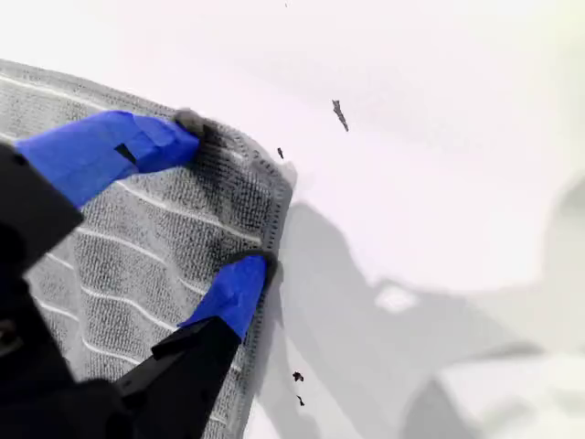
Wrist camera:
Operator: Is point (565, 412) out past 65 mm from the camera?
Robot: Yes
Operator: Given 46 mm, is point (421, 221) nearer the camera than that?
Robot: No
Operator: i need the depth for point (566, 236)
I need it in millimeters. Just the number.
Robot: 95
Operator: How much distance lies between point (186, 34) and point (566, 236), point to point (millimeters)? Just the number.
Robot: 117
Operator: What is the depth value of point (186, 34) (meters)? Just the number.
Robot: 0.127
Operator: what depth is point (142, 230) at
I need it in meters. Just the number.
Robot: 0.151
